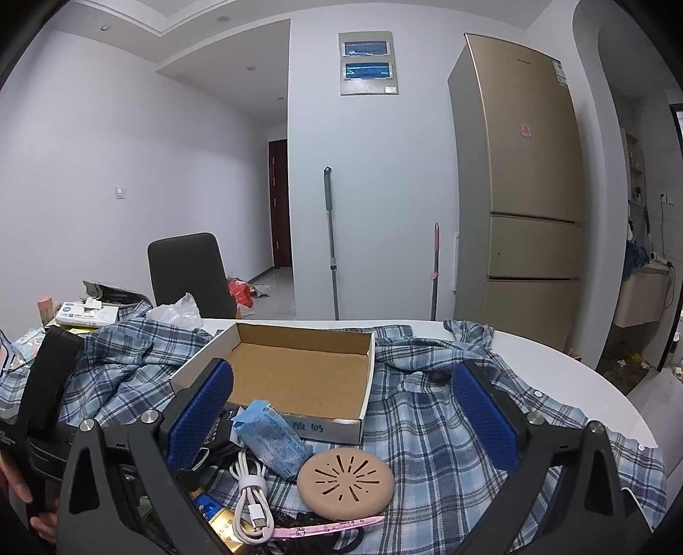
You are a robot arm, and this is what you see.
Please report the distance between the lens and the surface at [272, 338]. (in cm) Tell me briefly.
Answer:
Measured from the camera, the surface at [272, 338] is 42.4cm away.
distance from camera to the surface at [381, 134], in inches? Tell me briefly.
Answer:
Seen from the camera, the surface at [381, 134] lies at a depth of 49.3in.
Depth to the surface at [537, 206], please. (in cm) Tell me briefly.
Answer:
Measured from the camera, the surface at [537, 206] is 78.3cm away.
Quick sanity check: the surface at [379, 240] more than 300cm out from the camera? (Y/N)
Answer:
N.
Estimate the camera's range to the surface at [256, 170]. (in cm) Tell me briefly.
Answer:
The estimated depth of the surface at [256, 170] from the camera is 355.4cm.
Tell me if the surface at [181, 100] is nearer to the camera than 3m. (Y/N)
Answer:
Y.
